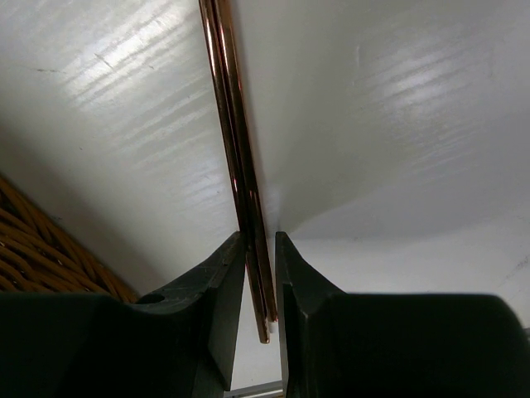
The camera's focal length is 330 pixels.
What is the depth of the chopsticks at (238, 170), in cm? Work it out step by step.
Physical span ≈ 1.0 cm
Edge pixels: (228, 172), (254, 168)
Span in pixels = √((254 − 228)² + (172 − 168)²) = 26 px
Depth = focal length × physical span / span in pixels = 330 × 1.0 / 26 = 12.7 cm
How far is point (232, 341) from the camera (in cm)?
9.5
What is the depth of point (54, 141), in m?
0.126
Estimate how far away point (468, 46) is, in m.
0.100
